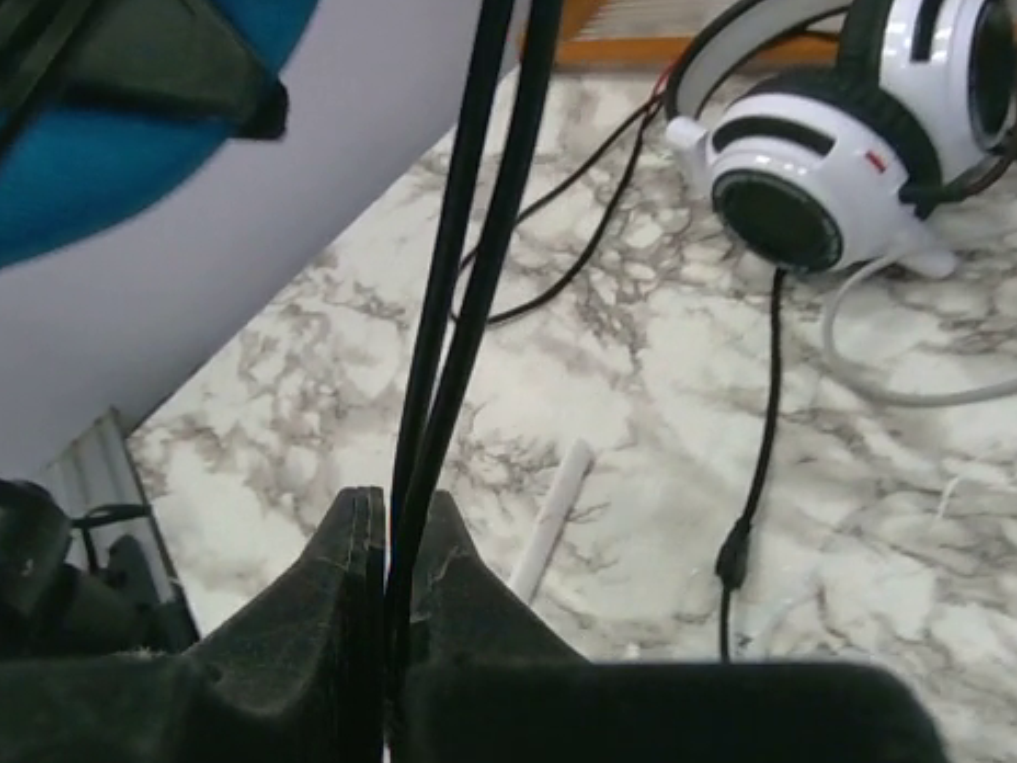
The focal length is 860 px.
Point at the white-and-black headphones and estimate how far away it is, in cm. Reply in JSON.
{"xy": [827, 163], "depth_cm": 35.3}
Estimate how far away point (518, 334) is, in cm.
52.7
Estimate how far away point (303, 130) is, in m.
0.746
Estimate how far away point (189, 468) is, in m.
0.643
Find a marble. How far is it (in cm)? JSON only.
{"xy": [895, 557], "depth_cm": 32.0}
